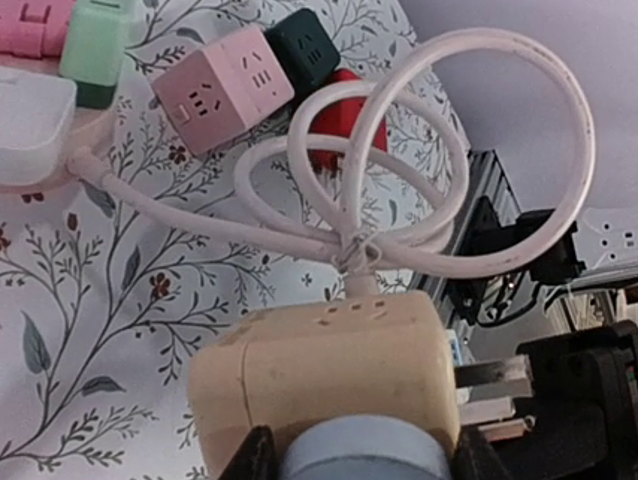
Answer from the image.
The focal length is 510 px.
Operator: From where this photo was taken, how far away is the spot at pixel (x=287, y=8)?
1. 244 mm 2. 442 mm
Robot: 2.
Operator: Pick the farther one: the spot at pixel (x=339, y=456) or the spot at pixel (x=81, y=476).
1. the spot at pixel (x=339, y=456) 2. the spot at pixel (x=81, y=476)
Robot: 2.
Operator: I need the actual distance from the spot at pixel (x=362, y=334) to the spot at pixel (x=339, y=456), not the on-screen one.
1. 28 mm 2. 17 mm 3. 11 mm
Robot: 1.
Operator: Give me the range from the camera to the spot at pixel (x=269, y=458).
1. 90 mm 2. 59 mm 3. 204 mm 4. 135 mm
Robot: 1.
